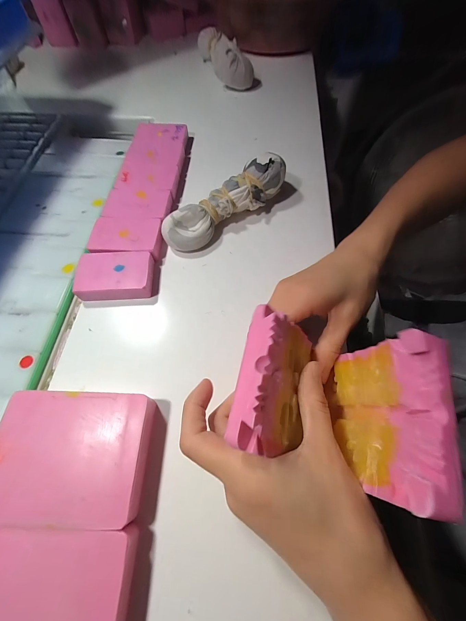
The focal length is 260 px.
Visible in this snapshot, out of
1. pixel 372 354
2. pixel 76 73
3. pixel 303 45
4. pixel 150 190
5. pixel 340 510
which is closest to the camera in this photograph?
pixel 340 510

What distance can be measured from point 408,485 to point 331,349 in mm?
91

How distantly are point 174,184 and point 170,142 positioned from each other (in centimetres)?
7.2

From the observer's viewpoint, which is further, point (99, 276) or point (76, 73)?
point (76, 73)

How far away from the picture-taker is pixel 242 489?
131mm

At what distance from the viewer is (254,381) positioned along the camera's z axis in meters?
0.132

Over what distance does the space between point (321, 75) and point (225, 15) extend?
221mm

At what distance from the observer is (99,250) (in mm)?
269

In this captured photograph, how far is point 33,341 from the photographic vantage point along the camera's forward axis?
0.235 meters

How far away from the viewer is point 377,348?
0.529 feet

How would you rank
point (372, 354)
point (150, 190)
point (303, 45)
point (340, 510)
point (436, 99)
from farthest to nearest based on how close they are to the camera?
point (436, 99)
point (303, 45)
point (150, 190)
point (372, 354)
point (340, 510)

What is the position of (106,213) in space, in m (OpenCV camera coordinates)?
(-0.141, -0.108, 0.293)

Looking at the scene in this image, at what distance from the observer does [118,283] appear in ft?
0.816

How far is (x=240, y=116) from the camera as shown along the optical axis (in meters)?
0.470

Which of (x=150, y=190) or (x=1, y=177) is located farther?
(x=1, y=177)

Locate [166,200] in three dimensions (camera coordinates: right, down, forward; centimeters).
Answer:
(-7.5, -12.6, 30.0)

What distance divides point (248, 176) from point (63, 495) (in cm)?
31.5

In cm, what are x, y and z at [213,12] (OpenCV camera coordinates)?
(-3.7, -55.5, 49.2)

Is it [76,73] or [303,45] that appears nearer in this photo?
[303,45]

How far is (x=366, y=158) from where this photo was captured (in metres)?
0.808

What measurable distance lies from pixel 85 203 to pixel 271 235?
223 mm

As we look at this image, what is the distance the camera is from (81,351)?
9.48 inches

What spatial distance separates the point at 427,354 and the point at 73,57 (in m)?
0.765
